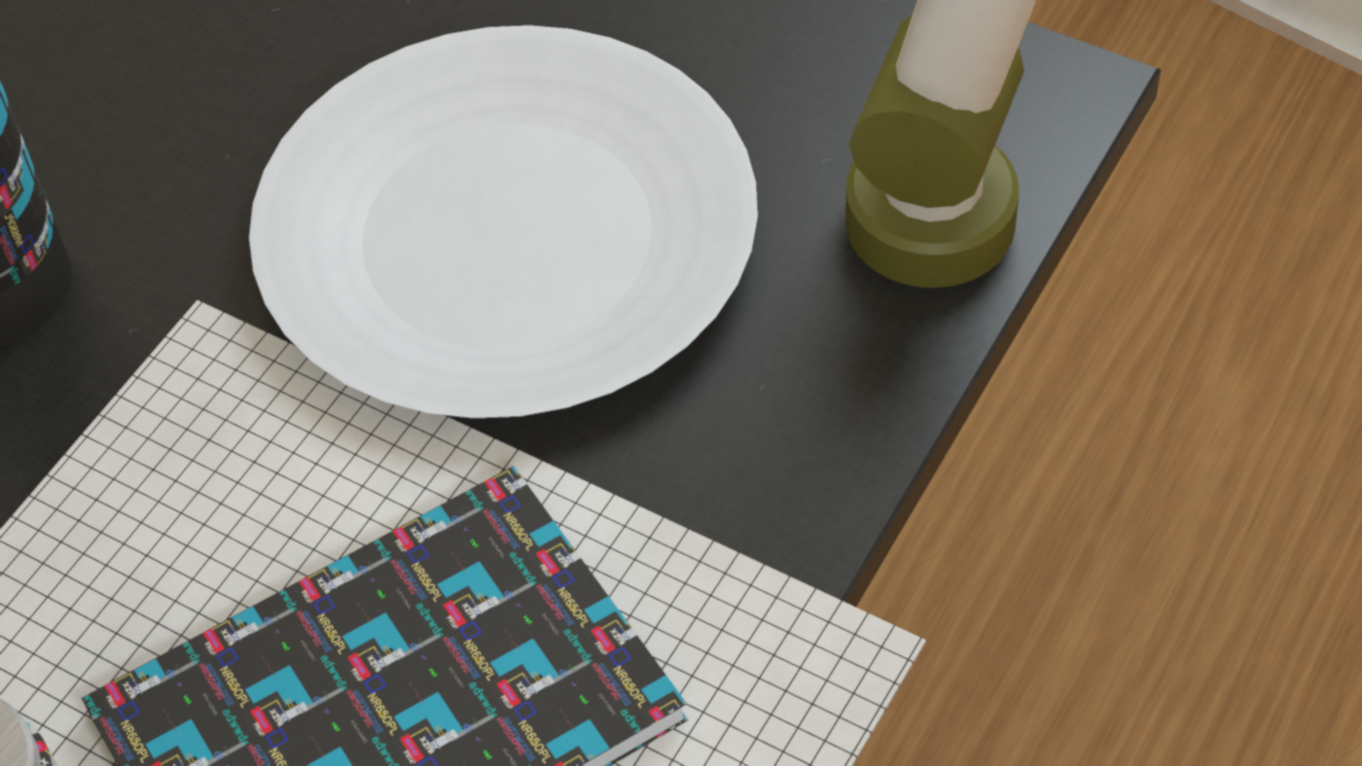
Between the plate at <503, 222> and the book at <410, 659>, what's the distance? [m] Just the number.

0.28

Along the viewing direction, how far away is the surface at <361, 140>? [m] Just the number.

1.34

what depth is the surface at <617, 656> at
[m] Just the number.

1.14

